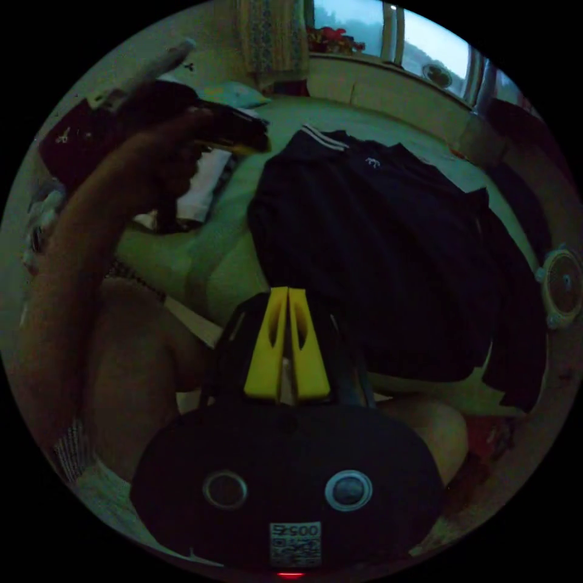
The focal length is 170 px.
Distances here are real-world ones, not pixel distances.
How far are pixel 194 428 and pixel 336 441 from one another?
46 millimetres

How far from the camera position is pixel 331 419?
46 millimetres

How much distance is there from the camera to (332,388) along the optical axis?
6.2 centimetres

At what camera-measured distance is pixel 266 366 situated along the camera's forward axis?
0.067 metres

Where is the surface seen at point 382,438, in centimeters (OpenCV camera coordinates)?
(2.8, 4.5, 3.9)

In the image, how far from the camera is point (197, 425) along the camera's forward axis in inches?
1.68

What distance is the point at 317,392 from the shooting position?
0.059 metres

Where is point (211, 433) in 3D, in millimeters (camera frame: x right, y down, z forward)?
(-26, 44, 41)

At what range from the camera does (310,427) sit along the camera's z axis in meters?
0.044

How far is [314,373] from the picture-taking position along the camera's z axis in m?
0.065

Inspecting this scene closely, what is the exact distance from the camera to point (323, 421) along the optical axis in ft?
0.148

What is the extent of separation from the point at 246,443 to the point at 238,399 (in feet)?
0.062

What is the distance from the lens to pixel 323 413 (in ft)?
0.157

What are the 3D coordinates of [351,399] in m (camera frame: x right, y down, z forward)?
(0.022, 0.039, 0.057)
